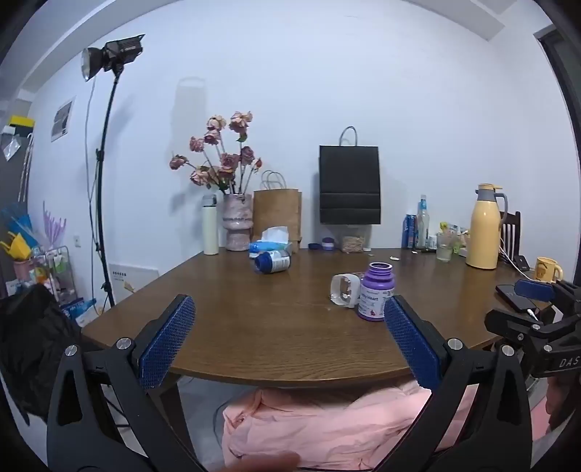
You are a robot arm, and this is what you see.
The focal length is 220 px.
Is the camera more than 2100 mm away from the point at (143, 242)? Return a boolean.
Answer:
False
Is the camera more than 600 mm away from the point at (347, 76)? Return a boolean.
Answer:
True
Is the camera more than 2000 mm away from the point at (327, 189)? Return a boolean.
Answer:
False
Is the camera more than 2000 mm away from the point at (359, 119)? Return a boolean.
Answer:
False
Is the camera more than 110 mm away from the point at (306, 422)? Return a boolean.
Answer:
True
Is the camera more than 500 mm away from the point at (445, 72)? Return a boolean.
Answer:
True
